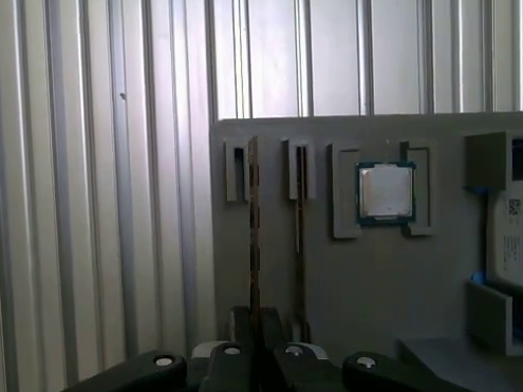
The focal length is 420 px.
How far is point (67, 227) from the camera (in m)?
0.27
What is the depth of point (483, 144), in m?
0.24
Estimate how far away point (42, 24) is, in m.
0.26
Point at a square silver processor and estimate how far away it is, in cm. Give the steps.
Pixel: (386, 183)
Edge pixels: (386, 164), (386, 219)
Apparent size = 219 − 164 = 55 px
Real size ≈ 3.3 cm
Distance from the camera = focal length × real size ÷ apparent size = 420 × 3.3 ÷ 55 = 25.2 cm
